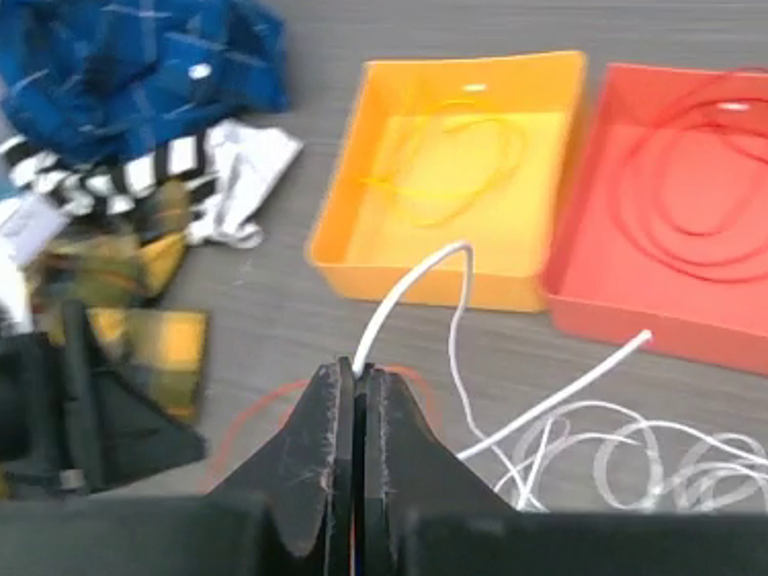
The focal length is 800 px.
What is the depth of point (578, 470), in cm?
52.2
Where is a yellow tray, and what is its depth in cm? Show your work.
Location: (439, 128)
Edges: (344, 151), (555, 192)
Size in pixels = √((555 - 344)² + (192 - 151)²) = 215 px
Actual size ≈ 17.4 cm
Depth = focal length × actual size / size in pixels = 800 × 17.4 / 215 = 64.7 cm
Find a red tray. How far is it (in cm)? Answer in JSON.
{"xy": [707, 230], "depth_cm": 57.3}
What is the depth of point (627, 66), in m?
0.585
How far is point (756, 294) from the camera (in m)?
0.540
